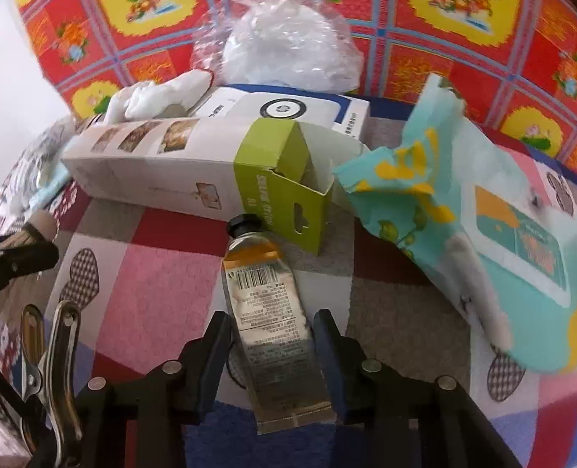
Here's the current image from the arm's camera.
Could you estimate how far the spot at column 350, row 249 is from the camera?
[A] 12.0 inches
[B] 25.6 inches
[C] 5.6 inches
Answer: C
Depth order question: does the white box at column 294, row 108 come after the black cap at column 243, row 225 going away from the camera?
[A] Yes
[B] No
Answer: A
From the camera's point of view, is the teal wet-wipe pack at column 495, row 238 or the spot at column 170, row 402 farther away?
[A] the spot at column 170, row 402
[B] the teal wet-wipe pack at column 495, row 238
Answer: B
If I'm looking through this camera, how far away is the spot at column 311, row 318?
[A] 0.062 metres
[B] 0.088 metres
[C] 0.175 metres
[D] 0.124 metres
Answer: D
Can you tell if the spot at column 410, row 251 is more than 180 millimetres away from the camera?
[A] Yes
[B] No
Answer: B
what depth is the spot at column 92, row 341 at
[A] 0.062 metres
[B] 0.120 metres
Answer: B
